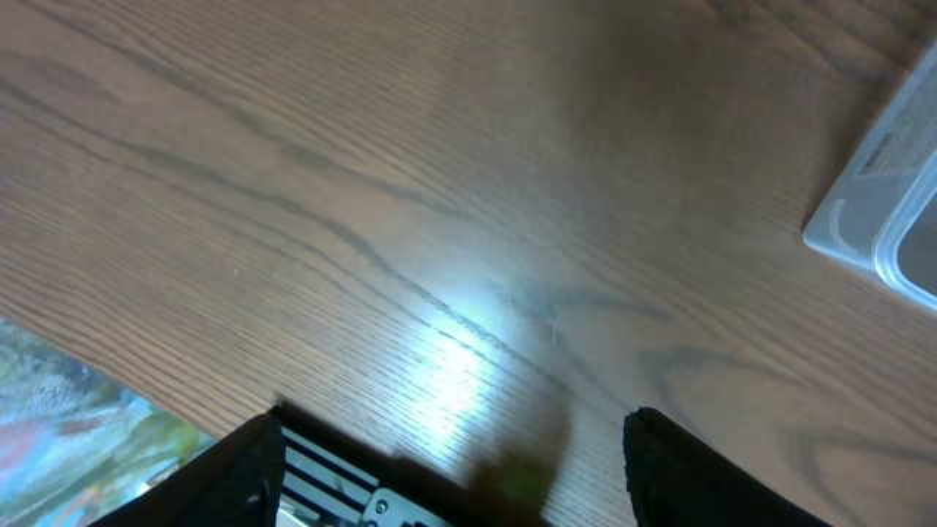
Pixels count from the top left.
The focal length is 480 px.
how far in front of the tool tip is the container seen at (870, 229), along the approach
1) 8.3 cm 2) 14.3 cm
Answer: 2
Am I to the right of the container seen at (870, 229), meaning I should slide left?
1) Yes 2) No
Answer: 2
